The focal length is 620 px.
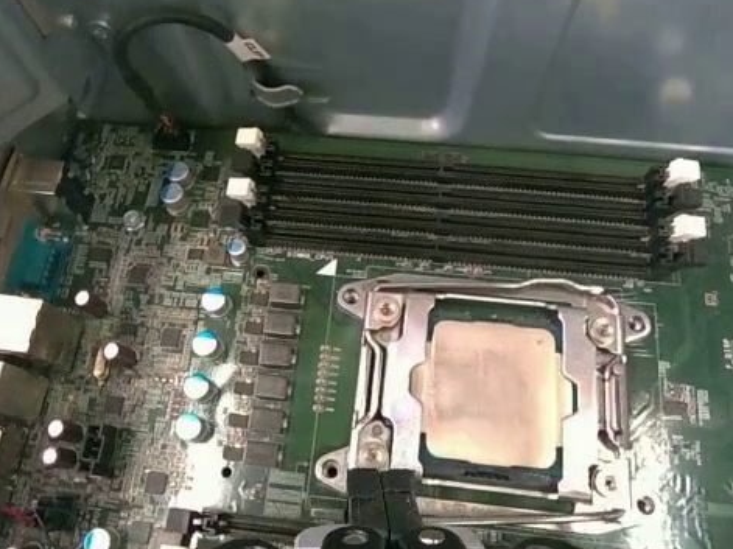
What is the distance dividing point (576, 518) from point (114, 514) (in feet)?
0.454

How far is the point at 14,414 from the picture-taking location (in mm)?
183

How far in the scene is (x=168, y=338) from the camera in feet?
0.670

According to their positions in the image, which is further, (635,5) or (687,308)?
(687,308)

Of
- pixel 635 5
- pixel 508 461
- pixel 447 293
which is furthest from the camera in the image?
pixel 447 293

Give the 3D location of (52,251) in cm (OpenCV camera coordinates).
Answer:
(-11.0, -0.8, 21.1)

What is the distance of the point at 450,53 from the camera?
0.190 meters

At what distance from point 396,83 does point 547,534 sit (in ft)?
0.488

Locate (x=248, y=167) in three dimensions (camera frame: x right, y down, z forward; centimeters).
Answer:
(-4.0, -3.6, 20.7)

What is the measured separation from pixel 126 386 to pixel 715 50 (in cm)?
20.5

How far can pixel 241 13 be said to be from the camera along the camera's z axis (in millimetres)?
182

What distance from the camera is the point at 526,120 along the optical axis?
0.706 feet

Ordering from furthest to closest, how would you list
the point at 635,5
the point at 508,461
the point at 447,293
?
1. the point at 447,293
2. the point at 508,461
3. the point at 635,5

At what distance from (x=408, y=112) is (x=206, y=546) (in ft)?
0.513

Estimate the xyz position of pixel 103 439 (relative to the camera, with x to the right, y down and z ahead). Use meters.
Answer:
(-0.079, 0.050, 0.184)

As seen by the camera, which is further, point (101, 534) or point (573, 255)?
point (573, 255)

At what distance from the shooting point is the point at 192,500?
0.188 m

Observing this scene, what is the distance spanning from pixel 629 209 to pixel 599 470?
0.089 meters

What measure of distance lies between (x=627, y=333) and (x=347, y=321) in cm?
9.1

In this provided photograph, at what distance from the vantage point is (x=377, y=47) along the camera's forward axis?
0.192m

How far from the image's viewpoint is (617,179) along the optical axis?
0.720 feet

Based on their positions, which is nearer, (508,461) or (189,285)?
(508,461)

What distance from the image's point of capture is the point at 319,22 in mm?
183
